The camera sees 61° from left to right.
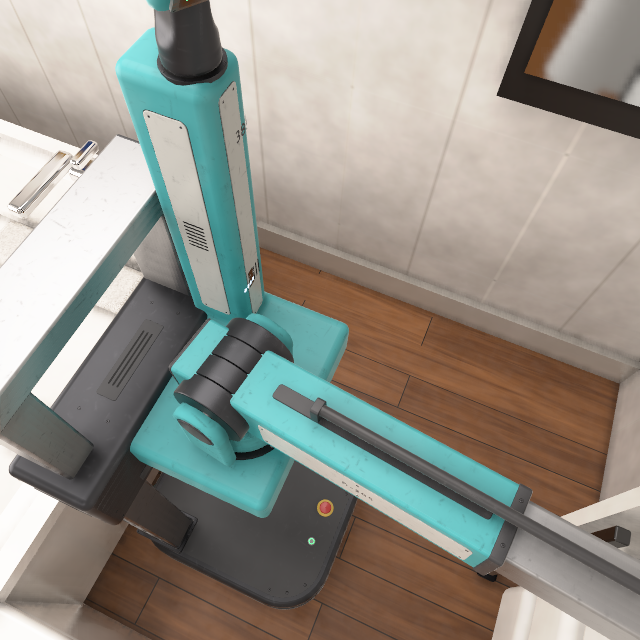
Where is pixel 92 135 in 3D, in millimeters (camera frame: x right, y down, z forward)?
(-929, -753, 2222)

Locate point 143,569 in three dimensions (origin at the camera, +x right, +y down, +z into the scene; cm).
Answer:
(-56.0, 79.2, 172.9)

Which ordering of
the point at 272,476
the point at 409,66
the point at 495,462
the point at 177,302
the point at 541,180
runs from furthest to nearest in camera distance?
the point at 495,462 → the point at 541,180 → the point at 409,66 → the point at 177,302 → the point at 272,476

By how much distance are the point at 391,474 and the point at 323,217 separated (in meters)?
1.51

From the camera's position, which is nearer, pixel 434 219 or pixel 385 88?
pixel 385 88

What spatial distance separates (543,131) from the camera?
4.534 ft

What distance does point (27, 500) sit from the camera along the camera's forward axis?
48.37 inches

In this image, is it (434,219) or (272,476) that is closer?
(272,476)

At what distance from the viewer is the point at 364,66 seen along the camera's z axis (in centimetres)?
144.0

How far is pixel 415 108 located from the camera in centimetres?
148.2

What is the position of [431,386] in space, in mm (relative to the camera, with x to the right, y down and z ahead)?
(421, 251, 2057)

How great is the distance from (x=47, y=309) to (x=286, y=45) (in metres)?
1.15

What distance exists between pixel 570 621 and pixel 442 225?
46.00 inches

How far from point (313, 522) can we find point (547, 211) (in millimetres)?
1125

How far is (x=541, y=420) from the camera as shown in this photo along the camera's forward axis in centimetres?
200.6

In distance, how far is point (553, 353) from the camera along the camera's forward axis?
6.892 feet

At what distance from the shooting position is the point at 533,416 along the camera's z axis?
2012 mm

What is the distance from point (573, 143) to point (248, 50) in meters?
0.92

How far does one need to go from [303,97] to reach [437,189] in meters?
0.49

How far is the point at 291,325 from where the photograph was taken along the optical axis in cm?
95.4

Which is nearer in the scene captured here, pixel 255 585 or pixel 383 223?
pixel 255 585

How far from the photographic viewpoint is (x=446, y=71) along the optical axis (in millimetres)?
1356

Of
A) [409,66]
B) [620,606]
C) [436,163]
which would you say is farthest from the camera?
[436,163]
